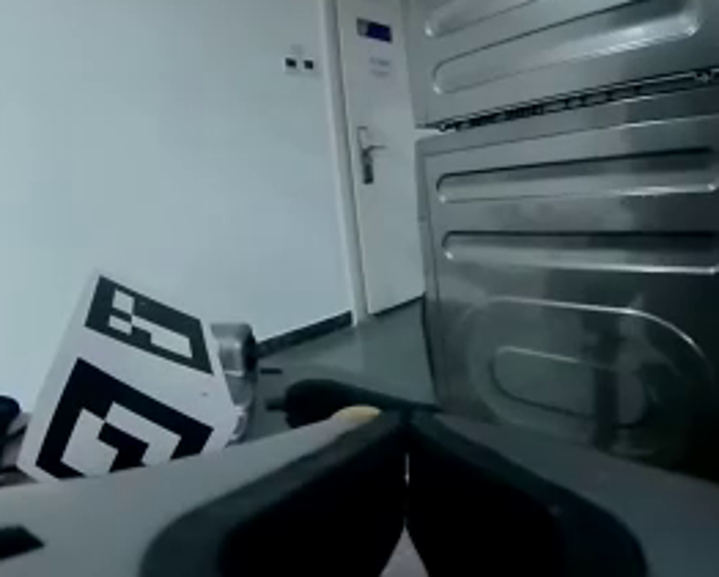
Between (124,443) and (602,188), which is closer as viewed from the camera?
(124,443)

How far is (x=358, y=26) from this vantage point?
2082 millimetres

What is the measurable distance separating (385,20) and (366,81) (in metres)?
0.45

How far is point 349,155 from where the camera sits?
2.17m

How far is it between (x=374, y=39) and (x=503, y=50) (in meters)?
2.04

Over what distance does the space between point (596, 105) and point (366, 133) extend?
194.7 centimetres

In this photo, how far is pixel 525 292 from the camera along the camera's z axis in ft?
1.81

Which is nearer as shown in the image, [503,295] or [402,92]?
[503,295]

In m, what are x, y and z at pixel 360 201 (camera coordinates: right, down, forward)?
(0.002, -0.474, 2.261)

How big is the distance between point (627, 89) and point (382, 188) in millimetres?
1993

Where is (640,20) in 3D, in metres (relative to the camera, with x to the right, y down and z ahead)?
(0.306, -0.286, 0.329)

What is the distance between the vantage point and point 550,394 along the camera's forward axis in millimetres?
562

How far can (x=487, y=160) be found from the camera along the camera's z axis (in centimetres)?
54.3

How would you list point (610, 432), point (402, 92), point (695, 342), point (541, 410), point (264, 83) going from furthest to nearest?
point (402, 92), point (264, 83), point (541, 410), point (610, 432), point (695, 342)

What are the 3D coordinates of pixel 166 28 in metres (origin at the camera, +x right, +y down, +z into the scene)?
(-0.888, -1.096, 1.542)

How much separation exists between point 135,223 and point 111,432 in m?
1.76

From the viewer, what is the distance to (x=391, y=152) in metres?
2.33

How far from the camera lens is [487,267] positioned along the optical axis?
595mm

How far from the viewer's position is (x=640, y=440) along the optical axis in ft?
1.54

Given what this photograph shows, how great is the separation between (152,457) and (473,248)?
1.767ft

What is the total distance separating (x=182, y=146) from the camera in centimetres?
169.1

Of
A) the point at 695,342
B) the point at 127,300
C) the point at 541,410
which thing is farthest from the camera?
the point at 541,410

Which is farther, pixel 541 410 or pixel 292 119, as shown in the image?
pixel 292 119
